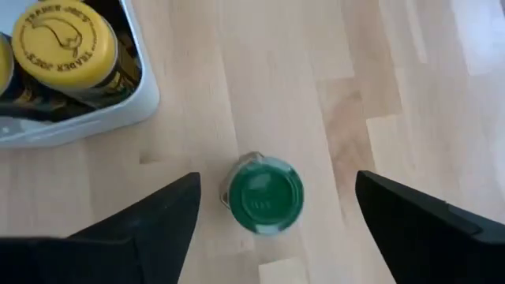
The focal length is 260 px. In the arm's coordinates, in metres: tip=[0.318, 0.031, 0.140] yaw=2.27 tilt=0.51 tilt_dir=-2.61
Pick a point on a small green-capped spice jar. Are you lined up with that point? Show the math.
Small green-capped spice jar: at (262, 186)
Spot straight below the gripper: (263, 183)
Offset right in the picture ≈ -0.001 m
Offset up in the picture ≈ -0.002 m
Picture right, in the arm's axes = (cos(yaw), sin(yaw)) = (cos(2.27), sin(2.27)) = (-0.644, 0.765)
Picture up, in the arm's axes = (-sin(yaw), cos(yaw)) = (-0.765, -0.644)
Move = offset right × picture right + offset up × picture up = -0.001 × (-0.644, 0.765) + (-0.002) × (-0.765, -0.644) = (0.002, 0.001) m
Goal = tip + move = (0.318, 0.031) + (0.002, 0.001) = (0.320, 0.032) m
Length of the move = √(0.002² + 0.001²) = 0.002 m
Lined up (within 0.02 m)? 0.002 < 0.02, so yes
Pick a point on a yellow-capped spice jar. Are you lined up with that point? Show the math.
Yellow-capped spice jar: at (30, 102)
Spot straight below the gripper: (263, 183)
Offset right in the picture ≈ -0.146 m
Offset up in the picture ≈ 0.051 m
Picture right, in the arm's axes = (cos(yaw), sin(yaw)) = (cos(2.27), sin(2.27)) = (-0.644, 0.765)
Picture up, in the arm's axes = (-sin(yaw), cos(yaw)) = (-0.765, -0.644)
Move = offset right × picture right + offset up × picture up = -0.146 × (-0.644, 0.765) + 0.051 × (-0.765, -0.644) = (0.055, -0.145) m
Goal = tip + move = (0.318, 0.031) + (0.055, -0.145) = (0.373, -0.114) m
Length of the move = √(0.055² + (-0.145)²) = 0.155 m
Lined up (within 0.02 m)? 0.155 ≥ 0.02, so no
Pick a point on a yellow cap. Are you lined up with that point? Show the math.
Yellow cap: at (64, 38)
Spot straight below the gripper: (263, 183)
Offset right in the picture ≈ -0.108 m
Offset up in the picture ≈ 0.077 m
Picture right, in the arm's axes = (cos(yaw), sin(yaw)) = (cos(2.27), sin(2.27)) = (-0.644, 0.765)
Picture up, in the arm's axes = (-sin(yaw), cos(yaw)) = (-0.765, -0.644)
Move = offset right × picture right + offset up × picture up = -0.108 × (-0.644, 0.765) + 0.077 × (-0.765, -0.644) = (0.011, -0.132) m
Goal = tip + move = (0.318, 0.031) + (0.011, -0.132) = (0.329, -0.101) m
Length of the move = √(0.011² + (-0.132)²) = 0.132 m
Lined up (within 0.02 m)? 0.132 ≥ 0.02, so no
